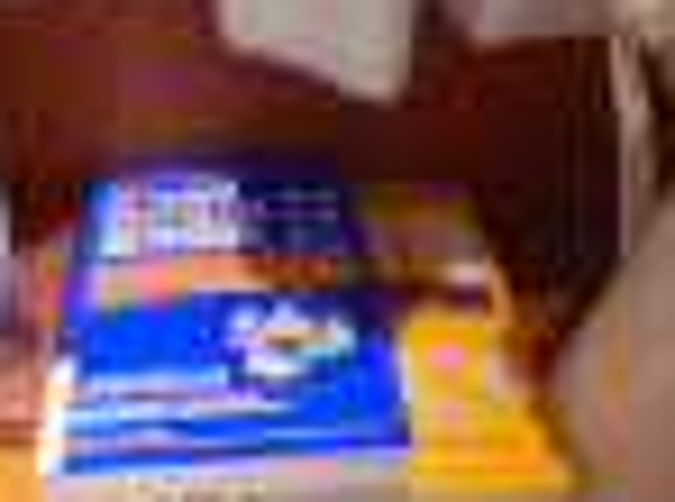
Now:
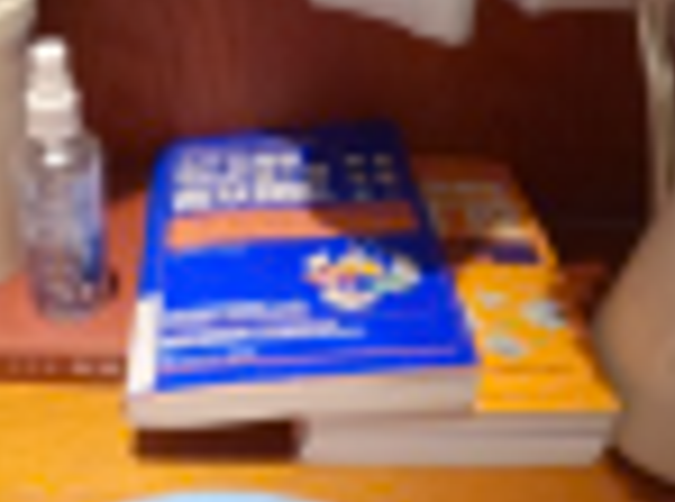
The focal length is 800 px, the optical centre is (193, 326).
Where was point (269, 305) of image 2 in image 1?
[188, 374]
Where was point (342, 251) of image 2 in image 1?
[272, 308]
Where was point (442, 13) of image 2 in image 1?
[368, 67]
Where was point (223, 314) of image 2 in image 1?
[137, 386]
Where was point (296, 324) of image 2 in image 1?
[215, 397]
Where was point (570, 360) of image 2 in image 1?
[519, 428]
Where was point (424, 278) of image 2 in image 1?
[359, 340]
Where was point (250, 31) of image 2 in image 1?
[182, 58]
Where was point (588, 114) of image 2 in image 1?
[553, 137]
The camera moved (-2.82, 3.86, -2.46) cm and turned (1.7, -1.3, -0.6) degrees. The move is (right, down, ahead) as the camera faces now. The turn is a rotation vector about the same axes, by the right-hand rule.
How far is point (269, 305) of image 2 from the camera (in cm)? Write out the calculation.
Same point in image 1: (188, 374)
Lens distortion: small
Corrected for the turn = (188, 374) rotated by (-1.7, 1.3, 0.6) degrees = (206, 398)
Shift in y = 398 − 305 = 93 px
Pixels from centre = 398 − 326 = 72 px
Depth = (focal length × move down − pixels from centre × move ahead) ÷ shift = (800 × 3.86 − 72 × (-2.46)) ÷ 93 = (3088 − (-177.12)) ÷ 93 = 3265.12 ÷ 93 = 35.1 cm
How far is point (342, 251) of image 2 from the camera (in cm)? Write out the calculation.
Same point in image 1: (272, 308)
Lens distortion: small
Corrected for the turn = (272, 308) rotated by (-1.7, 1.3, 0.6) degrees = (290, 333)
Shift in y = 333 − 251 = 82 px
Pixels from centre = 333 − 326 = 7 px
Depth = (focal length × move down − pixels from centre × move ahead) ÷ shift = (800 × 3.86 − 7 × (-2.46)) ÷ 82 = (3088 − (-17.22)) ÷ 82 = 3105.22 ÷ 82 = 37.9 cm
